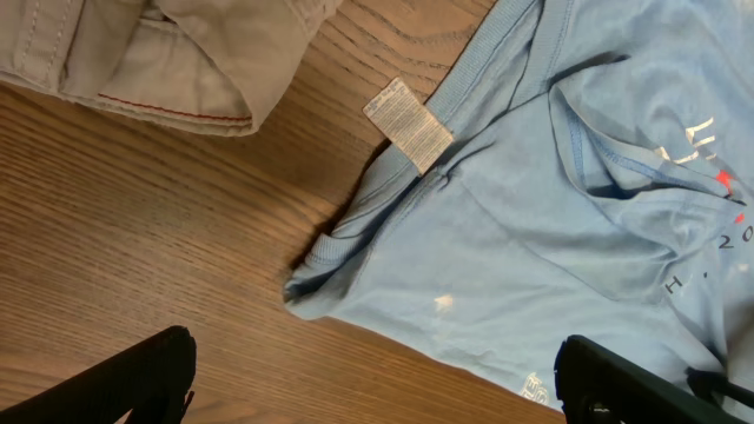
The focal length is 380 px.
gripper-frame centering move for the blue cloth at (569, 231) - 129 millimeters right, then 51 millimeters down
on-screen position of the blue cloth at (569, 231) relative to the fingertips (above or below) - above
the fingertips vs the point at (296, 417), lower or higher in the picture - higher
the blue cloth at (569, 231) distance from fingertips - 206 millimeters
